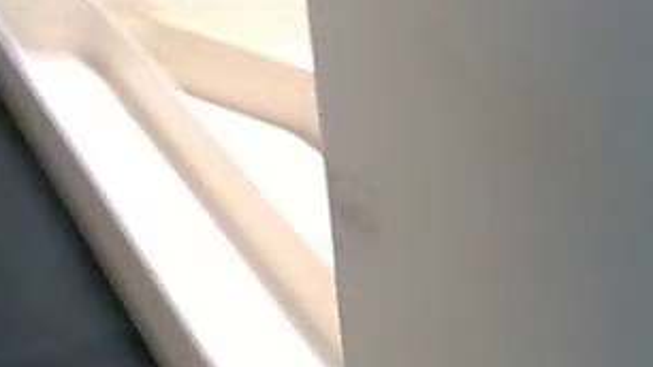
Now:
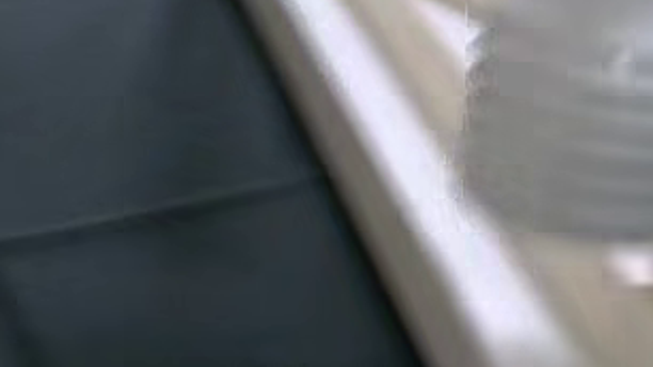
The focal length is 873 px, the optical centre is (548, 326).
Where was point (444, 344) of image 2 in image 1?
out of view
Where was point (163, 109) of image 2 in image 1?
out of view
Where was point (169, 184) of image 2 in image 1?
out of view
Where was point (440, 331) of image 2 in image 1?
out of view
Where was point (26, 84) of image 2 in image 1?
out of view
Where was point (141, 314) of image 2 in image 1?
out of view
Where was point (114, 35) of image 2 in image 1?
out of view
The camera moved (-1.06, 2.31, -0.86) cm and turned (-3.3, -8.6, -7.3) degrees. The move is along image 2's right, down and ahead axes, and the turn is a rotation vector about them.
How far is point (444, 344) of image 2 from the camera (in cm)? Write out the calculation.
In image 1: out of view, so can't triangulate
Estimated depth ≈ 25.0 cm
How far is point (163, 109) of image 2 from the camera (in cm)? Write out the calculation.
In image 1: out of view, so can't triangulate
Estimated depth ≈ 32.7 cm
